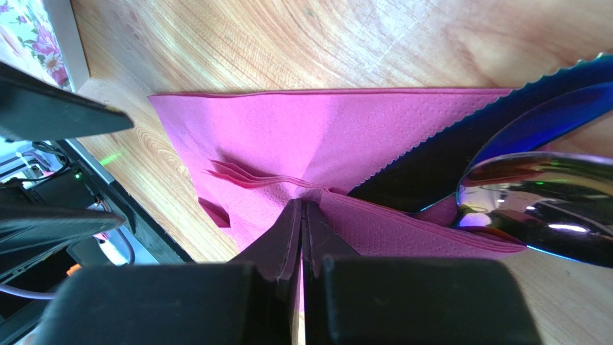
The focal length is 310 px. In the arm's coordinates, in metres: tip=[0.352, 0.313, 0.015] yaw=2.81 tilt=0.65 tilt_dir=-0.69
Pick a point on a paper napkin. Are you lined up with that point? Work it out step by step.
Paper napkin: at (288, 137)
Spot straight below the gripper: (304, 203)
Offset right in the picture ≈ -0.006 m
Offset up in the picture ≈ 0.037 m
Picture right, in the arm's axes = (cos(yaw), sin(yaw)) = (cos(2.81), sin(2.81)) = (-0.946, 0.326)
Picture up, in the arm's axes = (-sin(yaw), cos(yaw)) = (-0.326, -0.946)
Move = offset right * picture right + offset up * picture up = -0.006 * (-0.946, 0.326) + 0.037 * (-0.326, -0.946) = (-0.006, -0.037) m
Goal = tip + move = (0.352, 0.313) + (-0.006, -0.037) = (0.346, 0.276) m
Length of the move = sqrt((-0.006)^2 + (-0.037)^2) = 0.037 m
Lined up (within 0.02 m)? 0.037 >= 0.02, so no
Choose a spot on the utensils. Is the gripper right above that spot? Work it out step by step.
Utensils: at (536, 190)
Spot straight below the gripper: (304, 203)
Offset right in the picture ≈ 0.079 m
Offset up in the picture ≈ 0.055 m
Picture right, in the arm's axes = (cos(yaw), sin(yaw)) = (cos(2.81), sin(2.81)) = (-0.946, 0.326)
Picture up, in the arm's axes = (-sin(yaw), cos(yaw)) = (-0.326, -0.946)
Move = offset right * picture right + offset up * picture up = 0.079 * (-0.946, 0.326) + 0.055 * (-0.326, -0.946) = (-0.093, -0.026) m
Goal = tip + move = (0.352, 0.313) + (-0.093, -0.026) = (0.259, 0.287) m
Length of the move = sqrt((-0.093)^2 + (-0.026)^2) = 0.097 m
Lined up (within 0.02 m)? 0.097 >= 0.02, so no
